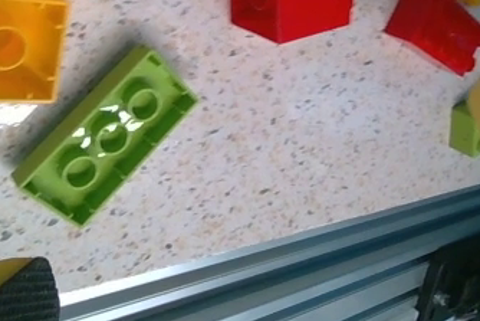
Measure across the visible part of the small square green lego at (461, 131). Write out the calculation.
True size ≈ 3.4 cm
Edges: (454, 109), (470, 156)
Apparent size = √((470 - 454)² + (156 - 109)²) = 50 px
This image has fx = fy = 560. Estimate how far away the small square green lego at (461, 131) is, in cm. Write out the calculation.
Depth = focal length · true size / apparent size = 560 · 3.4 / 50 = 38.1 cm
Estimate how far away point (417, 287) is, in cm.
42.7
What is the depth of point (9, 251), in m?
0.201
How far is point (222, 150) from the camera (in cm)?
25.0
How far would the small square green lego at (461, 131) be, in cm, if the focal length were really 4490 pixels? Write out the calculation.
Depth = focal length · true size / apparent size = 4490 · 3.4 / 50 = 305.3 cm
